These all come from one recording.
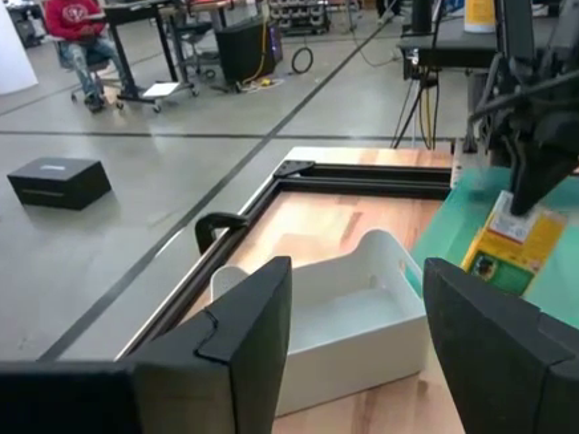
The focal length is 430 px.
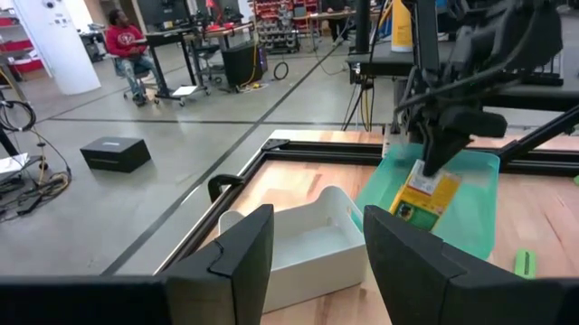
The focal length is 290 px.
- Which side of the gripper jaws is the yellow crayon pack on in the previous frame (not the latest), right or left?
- Right
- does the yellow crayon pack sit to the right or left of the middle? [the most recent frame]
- Right
